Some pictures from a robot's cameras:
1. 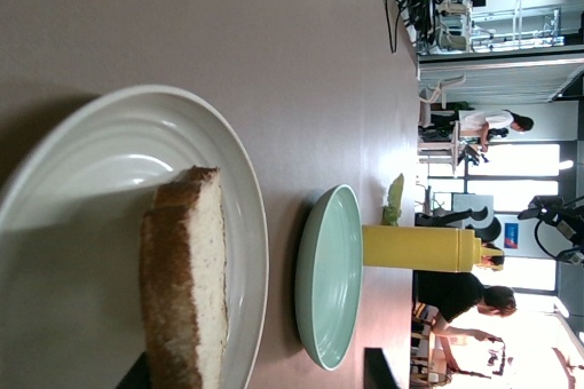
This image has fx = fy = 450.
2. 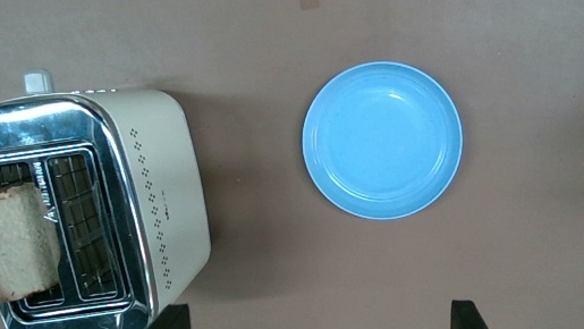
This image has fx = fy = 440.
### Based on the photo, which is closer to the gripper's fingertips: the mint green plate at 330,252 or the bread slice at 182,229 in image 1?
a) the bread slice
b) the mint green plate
a)

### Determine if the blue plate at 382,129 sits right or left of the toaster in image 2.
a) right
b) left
a)

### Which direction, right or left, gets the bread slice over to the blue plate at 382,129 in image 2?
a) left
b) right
b)

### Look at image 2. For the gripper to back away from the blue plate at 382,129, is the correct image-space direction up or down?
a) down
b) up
a)

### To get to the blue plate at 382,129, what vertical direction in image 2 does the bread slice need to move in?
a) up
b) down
a)

